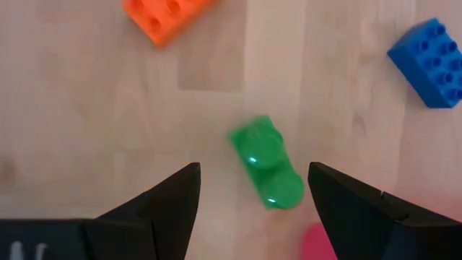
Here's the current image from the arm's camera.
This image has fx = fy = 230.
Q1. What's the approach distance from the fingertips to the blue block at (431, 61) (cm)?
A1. 8.3cm.

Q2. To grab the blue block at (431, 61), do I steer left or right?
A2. Right.

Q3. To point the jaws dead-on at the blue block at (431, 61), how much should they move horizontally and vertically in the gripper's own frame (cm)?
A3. 13.7cm right / 4.4cm up.

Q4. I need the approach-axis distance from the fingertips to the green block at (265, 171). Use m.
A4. 0.037m.

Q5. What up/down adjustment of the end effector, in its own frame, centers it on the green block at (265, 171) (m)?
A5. 0.022m down.

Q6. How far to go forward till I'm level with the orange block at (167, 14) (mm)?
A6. 66mm.

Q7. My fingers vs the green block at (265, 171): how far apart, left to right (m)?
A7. 0.011m right.

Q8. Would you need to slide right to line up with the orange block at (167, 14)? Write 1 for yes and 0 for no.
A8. 0

